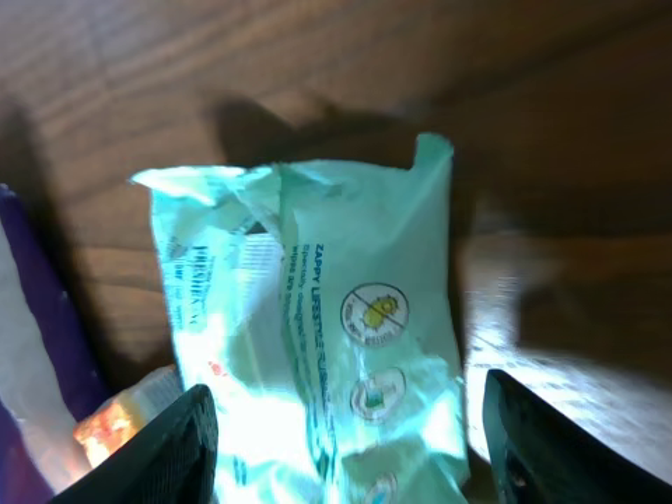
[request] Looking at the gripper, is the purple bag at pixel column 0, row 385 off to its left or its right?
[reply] left
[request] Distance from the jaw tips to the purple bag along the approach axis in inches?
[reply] 2.2
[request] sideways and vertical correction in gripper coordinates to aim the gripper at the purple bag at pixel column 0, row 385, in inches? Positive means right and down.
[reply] [-4.8, 1.6]
